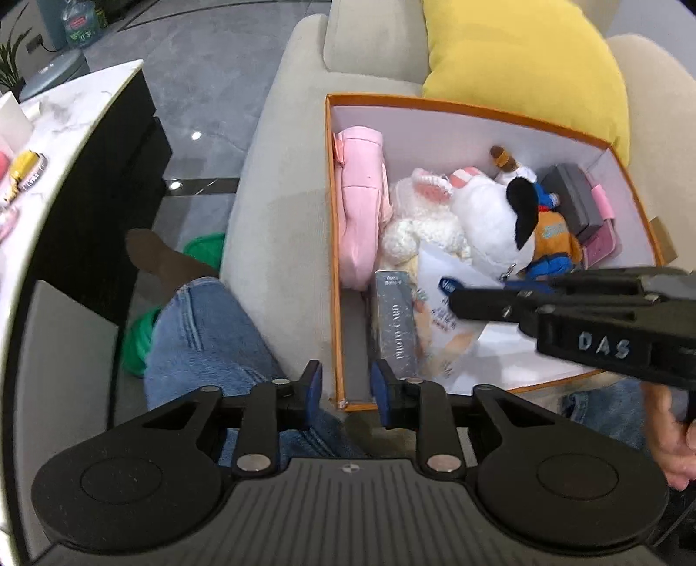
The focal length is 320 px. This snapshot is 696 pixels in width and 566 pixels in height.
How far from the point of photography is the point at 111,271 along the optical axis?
499 millimetres

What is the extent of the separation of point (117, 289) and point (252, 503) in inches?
25.95

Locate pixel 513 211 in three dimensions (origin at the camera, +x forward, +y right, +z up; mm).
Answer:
(209, 121, 57)

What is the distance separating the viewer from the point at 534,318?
0.121m

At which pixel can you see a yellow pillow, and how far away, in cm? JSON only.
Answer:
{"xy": [521, 61], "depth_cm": 32.0}

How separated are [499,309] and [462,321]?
0.037m

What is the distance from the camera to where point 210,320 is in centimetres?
26.5

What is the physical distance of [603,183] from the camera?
0.791ft

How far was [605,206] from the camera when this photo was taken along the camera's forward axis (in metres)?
0.235

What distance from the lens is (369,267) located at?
0.683 feet

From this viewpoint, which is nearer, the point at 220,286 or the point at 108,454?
the point at 108,454

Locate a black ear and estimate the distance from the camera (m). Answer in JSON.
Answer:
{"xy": [523, 210], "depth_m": 0.205}

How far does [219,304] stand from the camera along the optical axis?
289mm

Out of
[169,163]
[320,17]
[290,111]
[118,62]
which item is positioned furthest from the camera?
[118,62]

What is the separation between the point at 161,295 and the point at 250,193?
0.441 metres

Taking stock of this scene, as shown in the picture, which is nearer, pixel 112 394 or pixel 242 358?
pixel 242 358

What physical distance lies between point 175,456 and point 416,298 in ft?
0.540

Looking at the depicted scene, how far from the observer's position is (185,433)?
0.066 m

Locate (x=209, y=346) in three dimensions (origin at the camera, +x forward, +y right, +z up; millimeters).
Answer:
(236, -111, -45)
